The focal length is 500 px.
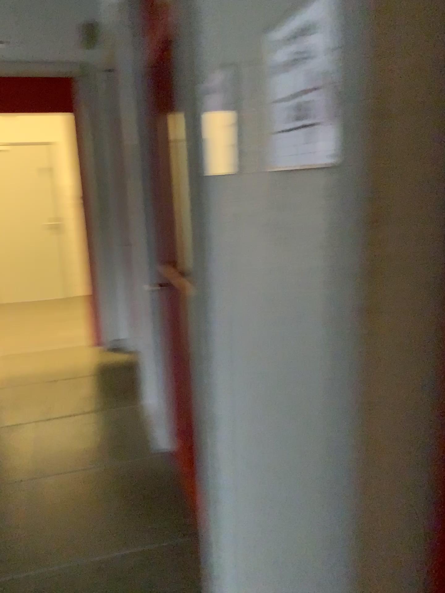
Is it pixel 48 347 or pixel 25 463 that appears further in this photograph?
pixel 48 347

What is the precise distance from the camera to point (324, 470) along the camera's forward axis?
66 centimetres

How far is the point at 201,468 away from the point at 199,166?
80 cm

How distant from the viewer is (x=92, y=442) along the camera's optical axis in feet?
9.53

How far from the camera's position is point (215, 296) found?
1075 mm

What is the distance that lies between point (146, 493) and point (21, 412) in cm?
138

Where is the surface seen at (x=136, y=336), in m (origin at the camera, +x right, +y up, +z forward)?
(-0.46, -0.25, 2.71)

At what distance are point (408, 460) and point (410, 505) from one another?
6 cm

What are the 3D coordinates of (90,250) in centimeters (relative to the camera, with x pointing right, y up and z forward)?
(-116, 35, 437)

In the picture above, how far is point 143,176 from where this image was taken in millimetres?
1997

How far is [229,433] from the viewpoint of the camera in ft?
3.55

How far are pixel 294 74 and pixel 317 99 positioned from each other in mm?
64

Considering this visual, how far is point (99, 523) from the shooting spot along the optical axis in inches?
86.6

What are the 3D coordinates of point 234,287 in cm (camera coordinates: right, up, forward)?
(2, 1, 96)

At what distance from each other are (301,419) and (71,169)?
404 centimetres

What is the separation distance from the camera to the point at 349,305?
67cm

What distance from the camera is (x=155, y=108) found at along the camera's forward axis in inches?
63.4

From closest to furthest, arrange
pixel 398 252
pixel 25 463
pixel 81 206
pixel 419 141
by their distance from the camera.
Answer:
pixel 419 141 < pixel 398 252 < pixel 25 463 < pixel 81 206

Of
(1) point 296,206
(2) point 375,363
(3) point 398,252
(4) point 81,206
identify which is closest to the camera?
(3) point 398,252

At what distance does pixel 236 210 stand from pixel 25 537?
1.93 metres

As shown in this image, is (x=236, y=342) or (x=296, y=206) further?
(x=236, y=342)

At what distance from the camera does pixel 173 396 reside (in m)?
1.57

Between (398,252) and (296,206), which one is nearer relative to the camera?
(398,252)
